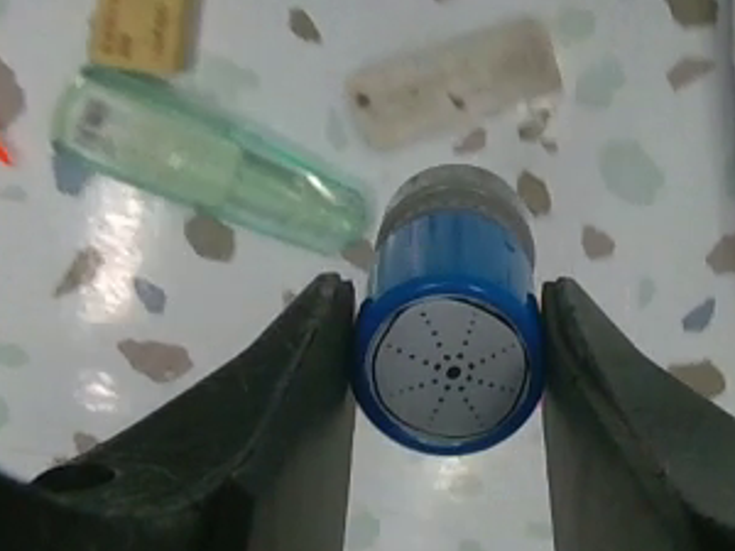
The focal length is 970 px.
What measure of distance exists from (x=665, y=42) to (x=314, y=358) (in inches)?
7.16

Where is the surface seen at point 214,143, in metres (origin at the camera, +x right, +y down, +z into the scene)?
(-0.040, -0.035, 0.254)

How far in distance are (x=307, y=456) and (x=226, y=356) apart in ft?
0.668

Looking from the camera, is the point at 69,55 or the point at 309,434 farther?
the point at 69,55

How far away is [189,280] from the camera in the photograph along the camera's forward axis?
0.910 feet

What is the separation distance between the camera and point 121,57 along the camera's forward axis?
0.249 meters

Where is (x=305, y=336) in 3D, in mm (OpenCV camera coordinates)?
(-7, 7, 116)

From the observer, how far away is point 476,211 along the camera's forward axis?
0.524ft

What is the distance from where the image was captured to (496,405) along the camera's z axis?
0.134 meters

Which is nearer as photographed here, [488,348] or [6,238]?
[488,348]

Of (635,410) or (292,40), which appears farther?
(292,40)

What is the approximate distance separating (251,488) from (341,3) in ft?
0.663

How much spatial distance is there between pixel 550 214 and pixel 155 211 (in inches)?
4.32

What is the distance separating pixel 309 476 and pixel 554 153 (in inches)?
7.87

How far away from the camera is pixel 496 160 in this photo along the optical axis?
0.264 meters

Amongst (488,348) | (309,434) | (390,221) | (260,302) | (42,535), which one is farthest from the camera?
(260,302)

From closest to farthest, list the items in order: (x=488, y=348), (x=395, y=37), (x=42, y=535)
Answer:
(x=42, y=535) < (x=488, y=348) < (x=395, y=37)

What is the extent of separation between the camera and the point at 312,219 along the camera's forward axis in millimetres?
261

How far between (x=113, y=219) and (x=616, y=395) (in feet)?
0.670

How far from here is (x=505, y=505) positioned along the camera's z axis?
29.2 centimetres

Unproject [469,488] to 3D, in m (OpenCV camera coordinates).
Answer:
(0.031, 0.063, 0.291)

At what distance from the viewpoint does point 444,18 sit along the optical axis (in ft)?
0.835

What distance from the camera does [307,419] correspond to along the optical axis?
3.60 inches
